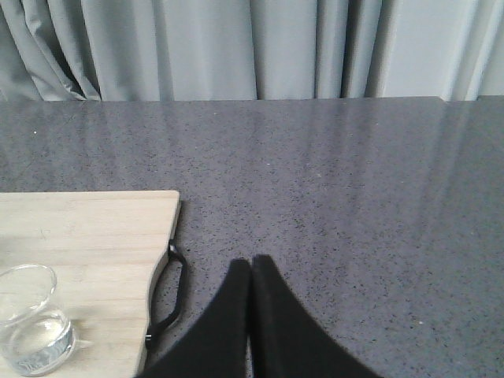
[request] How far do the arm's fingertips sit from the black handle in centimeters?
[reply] 21.4cm
